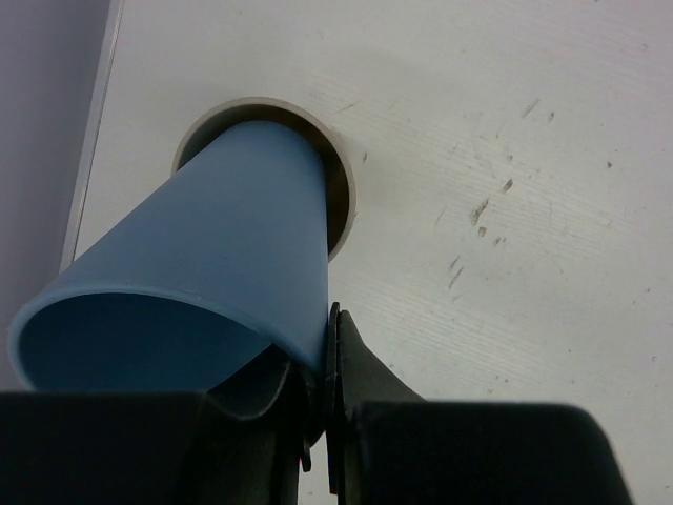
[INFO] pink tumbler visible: N
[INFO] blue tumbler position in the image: (x=210, y=242)
